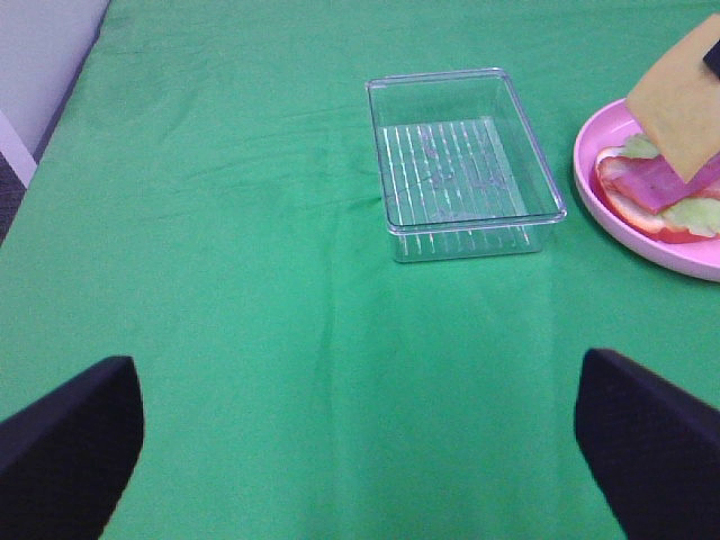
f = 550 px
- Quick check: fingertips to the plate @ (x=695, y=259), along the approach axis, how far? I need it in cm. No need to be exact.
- The plate @ (x=695, y=259) is 27 cm ahead.
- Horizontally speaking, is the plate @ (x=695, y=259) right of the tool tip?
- yes
